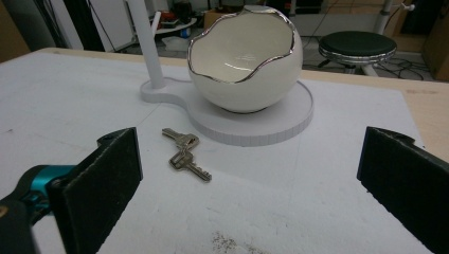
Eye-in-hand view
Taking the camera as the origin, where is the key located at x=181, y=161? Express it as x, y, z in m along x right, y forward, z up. -0.044, 0.239, -0.036
